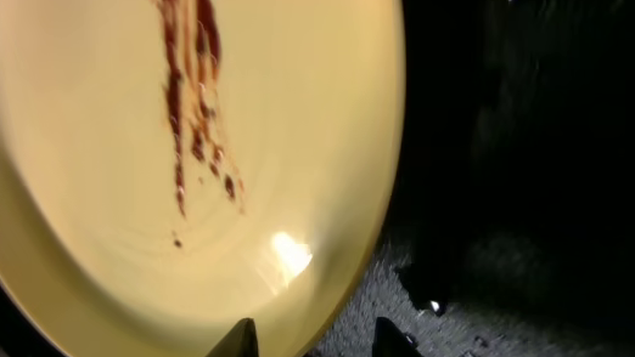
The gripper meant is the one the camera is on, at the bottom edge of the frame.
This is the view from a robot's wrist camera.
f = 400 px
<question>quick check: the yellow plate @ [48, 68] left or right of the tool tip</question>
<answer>left</answer>
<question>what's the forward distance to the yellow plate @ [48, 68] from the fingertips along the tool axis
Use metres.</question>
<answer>0.088 m</answer>
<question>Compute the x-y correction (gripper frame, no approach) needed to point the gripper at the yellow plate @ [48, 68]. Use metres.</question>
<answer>0.102 m left; 0.058 m up</answer>
